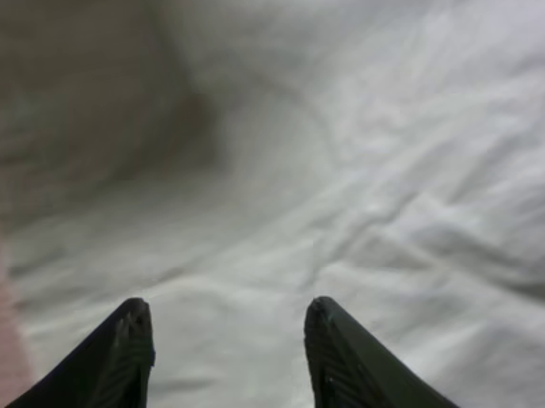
> Measured only along the gripper's pointing direction, how far away from the fingertips is the fabric at pixel (290, 110)? Answer in inches. No need to be exact. Say it as you would aloud.
three inches
> Could you work out how far sideways the hand has to go to line up with the fabric at pixel (290, 110)? Answer in inches. No need to be exact. Say it as you would aloud.
right by one inch
